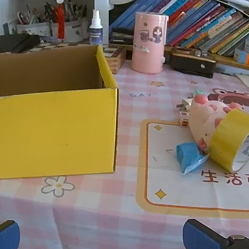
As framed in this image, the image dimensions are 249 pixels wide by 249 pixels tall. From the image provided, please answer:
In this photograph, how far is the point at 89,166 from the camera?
12.11 inches

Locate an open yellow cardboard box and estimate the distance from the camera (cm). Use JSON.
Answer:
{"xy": [26, 126], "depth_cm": 26.1}

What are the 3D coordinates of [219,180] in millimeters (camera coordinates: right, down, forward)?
(132, 73, 323)

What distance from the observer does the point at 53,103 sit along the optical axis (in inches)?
9.95

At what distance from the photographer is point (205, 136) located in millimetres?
341

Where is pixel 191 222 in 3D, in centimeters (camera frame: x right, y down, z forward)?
(3.8, 5.3, 12.8)

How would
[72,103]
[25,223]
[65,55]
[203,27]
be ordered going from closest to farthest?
[72,103], [25,223], [65,55], [203,27]

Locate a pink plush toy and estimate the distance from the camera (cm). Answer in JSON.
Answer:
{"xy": [203, 116], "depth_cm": 35.2}

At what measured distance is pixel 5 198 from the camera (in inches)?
10.79

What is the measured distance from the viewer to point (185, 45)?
806 mm

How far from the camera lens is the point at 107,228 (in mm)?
270

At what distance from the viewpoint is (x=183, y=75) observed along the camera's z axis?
67.7 cm

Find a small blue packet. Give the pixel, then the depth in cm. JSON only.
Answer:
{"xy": [189, 156], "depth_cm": 33.3}

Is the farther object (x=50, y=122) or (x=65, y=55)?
(x=65, y=55)

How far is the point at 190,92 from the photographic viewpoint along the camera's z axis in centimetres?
57.5

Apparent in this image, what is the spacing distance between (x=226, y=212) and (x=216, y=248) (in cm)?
20.3

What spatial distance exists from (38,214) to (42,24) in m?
0.792

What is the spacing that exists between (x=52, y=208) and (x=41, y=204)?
0.047ft

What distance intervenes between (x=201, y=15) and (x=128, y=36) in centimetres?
25.1

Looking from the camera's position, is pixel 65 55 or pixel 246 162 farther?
pixel 65 55
